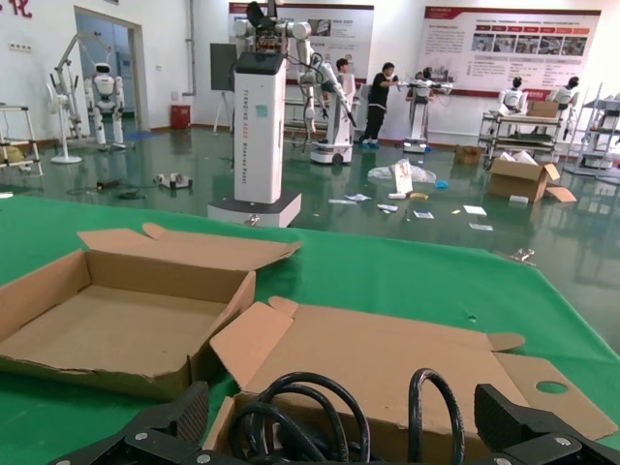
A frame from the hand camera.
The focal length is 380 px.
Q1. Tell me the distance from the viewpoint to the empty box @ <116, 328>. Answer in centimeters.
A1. approx. 43.9 centimeters

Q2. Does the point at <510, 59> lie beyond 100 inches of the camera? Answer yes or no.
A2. yes

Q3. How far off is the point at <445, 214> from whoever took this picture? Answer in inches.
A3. approx. 143.3 inches

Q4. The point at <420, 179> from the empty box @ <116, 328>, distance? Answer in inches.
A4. approx. 182.5 inches

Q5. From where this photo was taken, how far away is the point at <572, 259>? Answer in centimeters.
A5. approx. 280.7 centimeters

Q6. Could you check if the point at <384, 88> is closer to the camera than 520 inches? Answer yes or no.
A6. yes

